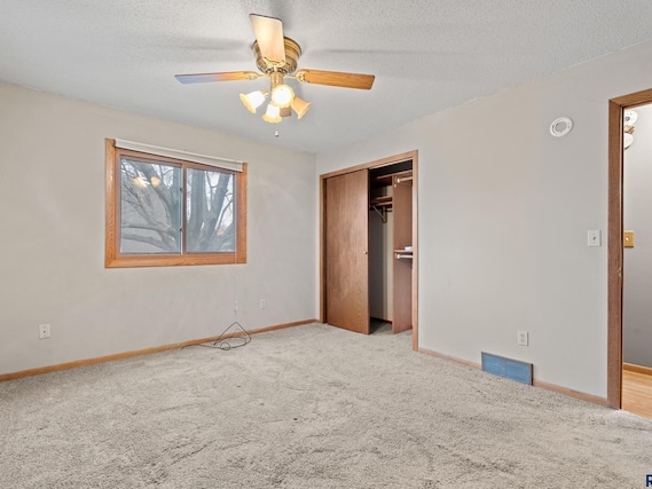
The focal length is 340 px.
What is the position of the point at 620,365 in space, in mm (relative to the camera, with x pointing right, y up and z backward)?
(1877, -775, -2222)

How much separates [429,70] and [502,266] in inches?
64.0

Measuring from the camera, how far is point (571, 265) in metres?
2.44

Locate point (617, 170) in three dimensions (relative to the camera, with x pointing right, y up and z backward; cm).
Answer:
(186, 48, -223)

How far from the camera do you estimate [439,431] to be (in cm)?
195

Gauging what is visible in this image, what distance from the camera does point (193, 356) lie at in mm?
3254

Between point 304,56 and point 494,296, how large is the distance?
92.9 inches

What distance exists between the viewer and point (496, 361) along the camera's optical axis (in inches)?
112

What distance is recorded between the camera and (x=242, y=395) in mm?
2409

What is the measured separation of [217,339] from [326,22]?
321 cm

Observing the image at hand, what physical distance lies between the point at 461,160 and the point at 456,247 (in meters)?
0.79

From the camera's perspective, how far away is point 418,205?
3456 mm

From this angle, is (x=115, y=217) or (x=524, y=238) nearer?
(x=524, y=238)

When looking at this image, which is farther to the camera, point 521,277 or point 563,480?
point 521,277

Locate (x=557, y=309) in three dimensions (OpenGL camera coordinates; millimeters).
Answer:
(1671, -472, -2510)

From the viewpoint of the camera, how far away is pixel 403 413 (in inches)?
84.7

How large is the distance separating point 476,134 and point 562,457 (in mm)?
2396

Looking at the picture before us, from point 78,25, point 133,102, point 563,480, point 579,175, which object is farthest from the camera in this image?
point 133,102

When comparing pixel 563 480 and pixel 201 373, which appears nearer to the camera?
pixel 563 480

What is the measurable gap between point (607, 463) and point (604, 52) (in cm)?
240

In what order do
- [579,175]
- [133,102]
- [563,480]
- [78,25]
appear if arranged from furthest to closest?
[133,102] > [579,175] > [78,25] > [563,480]

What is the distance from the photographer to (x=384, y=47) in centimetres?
218

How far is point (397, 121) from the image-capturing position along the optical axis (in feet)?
11.6
